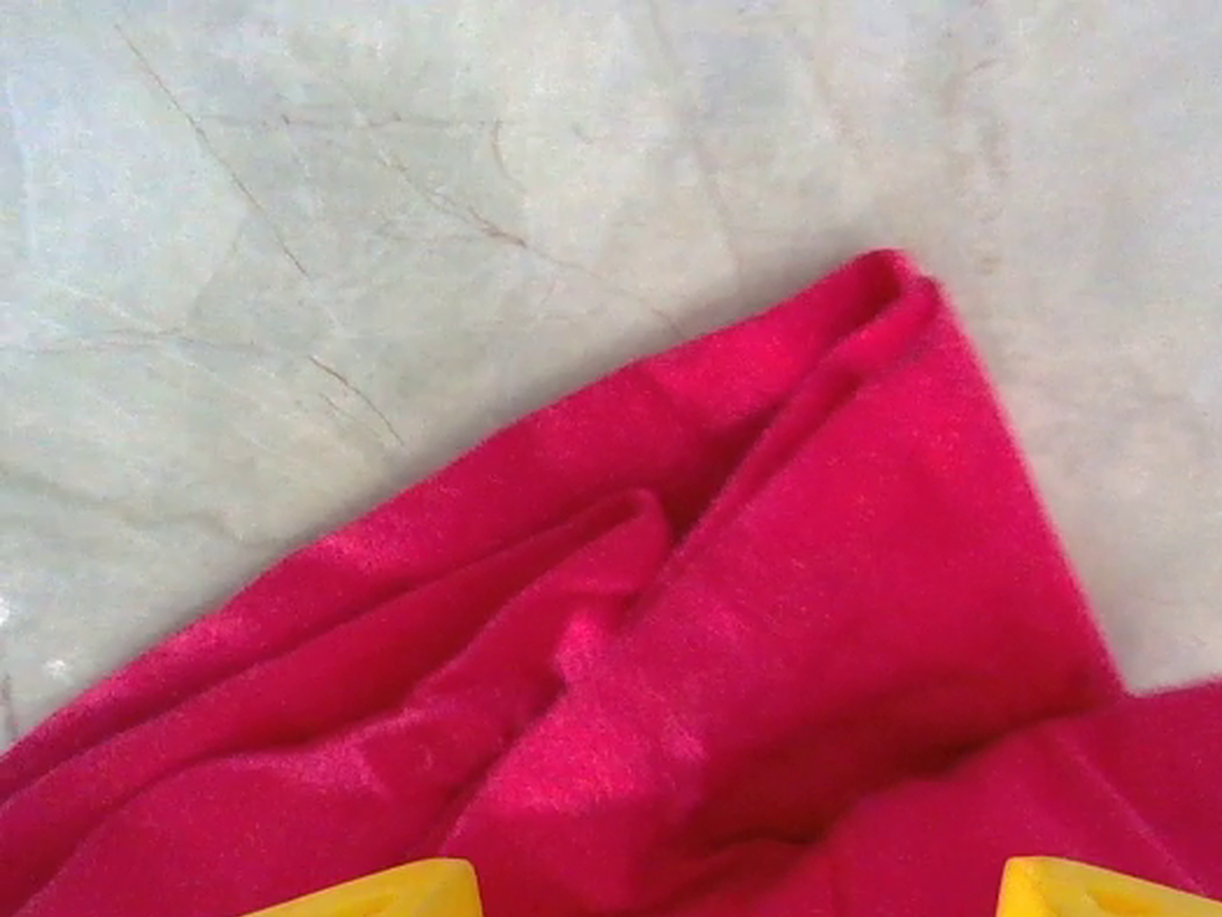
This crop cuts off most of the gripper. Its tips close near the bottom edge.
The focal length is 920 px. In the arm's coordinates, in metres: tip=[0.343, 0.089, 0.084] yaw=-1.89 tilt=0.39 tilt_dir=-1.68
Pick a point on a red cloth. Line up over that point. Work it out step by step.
Red cloth: at (727, 657)
Going straight down, the gripper lands at: (616, 694)
Offset right in the image: about 0.017 m
Offset up in the image: about 0.002 m
Image right, in the arm's axes = (cos(yaw), sin(yaw)) = (cos(-1.89), sin(-1.89)) = (-0.314, -0.949)
Image up, in the arm's axes = (-sin(yaw), cos(yaw)) = (0.949, -0.314)
Move = offset right * image right + offset up * image up = 0.017 * (-0.314, -0.949) + 0.002 * (0.949, -0.314) = (-0.003, -0.017) m
New position = tip + move = (0.343, 0.089) + (-0.003, -0.017) = (0.340, 0.072) m
Distance to move = sqrt((-0.003)^2 + (-0.017)^2) = 0.017 m
Lined up to begin with (within 0.02 m)? 0.017 < 0.02, so yes
